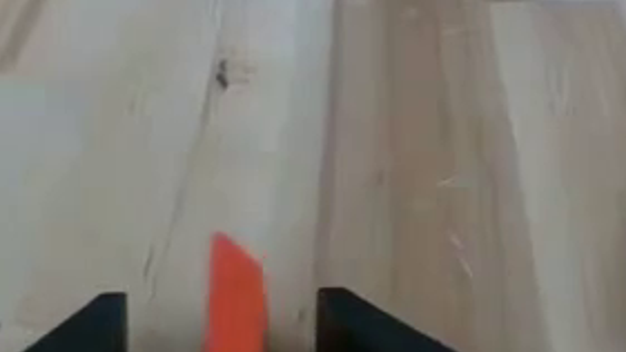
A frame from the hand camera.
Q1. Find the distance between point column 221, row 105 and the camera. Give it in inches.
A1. Point column 221, row 105 sits about 6.6 in away.

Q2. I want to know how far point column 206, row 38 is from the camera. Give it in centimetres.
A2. Approximately 18.5 cm.

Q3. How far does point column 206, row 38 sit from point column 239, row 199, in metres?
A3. Just about 0.057 m.

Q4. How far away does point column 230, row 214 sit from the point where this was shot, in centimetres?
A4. 14.3 cm, roughly.

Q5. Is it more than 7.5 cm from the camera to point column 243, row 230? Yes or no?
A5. Yes

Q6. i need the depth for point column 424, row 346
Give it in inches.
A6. Close to 3.5 in.

